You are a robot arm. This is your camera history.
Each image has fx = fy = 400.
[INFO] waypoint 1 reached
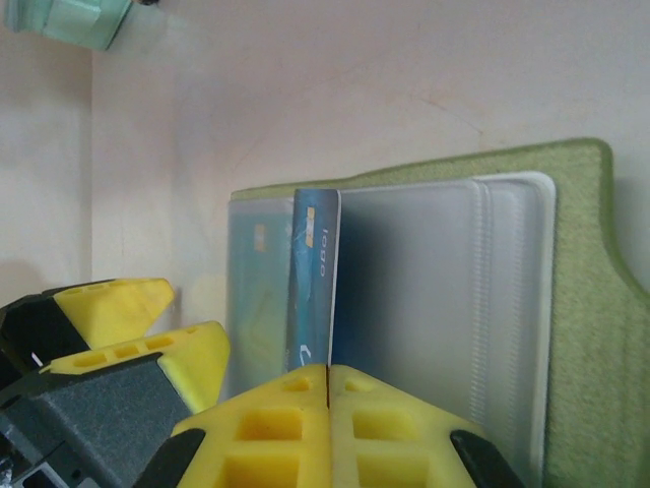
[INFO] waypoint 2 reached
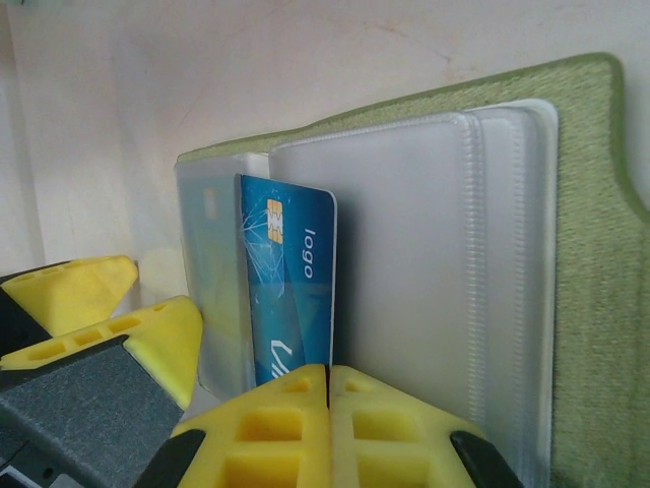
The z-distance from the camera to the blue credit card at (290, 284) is 4.0 inches.
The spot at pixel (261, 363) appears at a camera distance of 4.7 inches.
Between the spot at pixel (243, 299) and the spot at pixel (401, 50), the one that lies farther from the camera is the spot at pixel (243, 299).
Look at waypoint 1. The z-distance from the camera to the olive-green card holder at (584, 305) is 2.9 inches.
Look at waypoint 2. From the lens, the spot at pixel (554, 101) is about 2.6 inches away.
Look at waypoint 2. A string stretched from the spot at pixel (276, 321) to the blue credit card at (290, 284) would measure 0.5 inches.
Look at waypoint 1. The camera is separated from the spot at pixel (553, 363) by 3.0 inches.
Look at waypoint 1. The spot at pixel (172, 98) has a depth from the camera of 10.6 inches.
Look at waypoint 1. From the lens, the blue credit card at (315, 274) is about 4.1 inches away.
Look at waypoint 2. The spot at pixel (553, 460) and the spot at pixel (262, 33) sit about 5.1 inches from each other.
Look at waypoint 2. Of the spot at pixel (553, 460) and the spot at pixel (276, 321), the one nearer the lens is the spot at pixel (553, 460).
